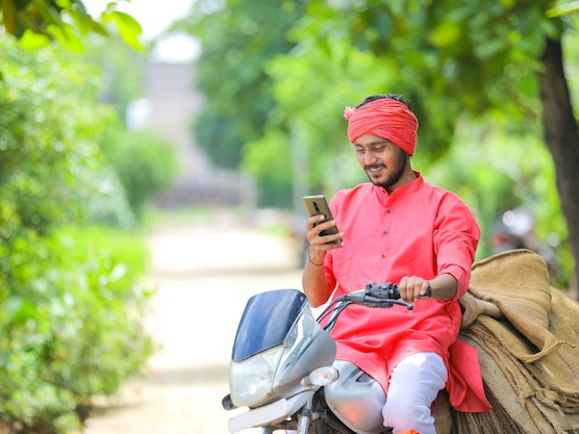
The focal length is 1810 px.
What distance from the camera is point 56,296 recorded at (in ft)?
49.0

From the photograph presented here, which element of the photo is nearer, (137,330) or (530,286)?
(530,286)

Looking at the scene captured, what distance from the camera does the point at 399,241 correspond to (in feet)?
21.3

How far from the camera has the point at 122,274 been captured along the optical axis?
1570 cm

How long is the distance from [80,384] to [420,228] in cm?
841

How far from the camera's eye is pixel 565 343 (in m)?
6.86

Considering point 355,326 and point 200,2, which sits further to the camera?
point 200,2

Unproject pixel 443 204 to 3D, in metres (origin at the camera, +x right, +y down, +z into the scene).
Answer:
(0.55, -0.04, 6.48)

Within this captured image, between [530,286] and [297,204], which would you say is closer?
[530,286]

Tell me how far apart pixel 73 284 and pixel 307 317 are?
9506mm

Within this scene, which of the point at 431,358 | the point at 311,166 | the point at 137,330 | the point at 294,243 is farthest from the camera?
the point at 311,166

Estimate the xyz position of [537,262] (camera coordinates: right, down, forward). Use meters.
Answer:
(1.02, 0.19, 7.49)

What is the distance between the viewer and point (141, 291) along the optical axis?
52.7 feet

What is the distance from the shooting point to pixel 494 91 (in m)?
18.9

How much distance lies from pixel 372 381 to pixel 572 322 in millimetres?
1442

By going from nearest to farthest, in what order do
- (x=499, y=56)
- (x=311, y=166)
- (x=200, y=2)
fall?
(x=499, y=56) < (x=200, y=2) < (x=311, y=166)

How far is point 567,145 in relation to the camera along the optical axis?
14.9 m

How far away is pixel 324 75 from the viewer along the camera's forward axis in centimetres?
4123

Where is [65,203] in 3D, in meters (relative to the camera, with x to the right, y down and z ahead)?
(-1.80, -0.11, 14.52)

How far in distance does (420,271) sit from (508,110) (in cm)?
1362

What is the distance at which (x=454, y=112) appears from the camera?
677 inches

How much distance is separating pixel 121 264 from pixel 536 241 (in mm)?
9399

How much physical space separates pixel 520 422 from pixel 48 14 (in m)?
3.82
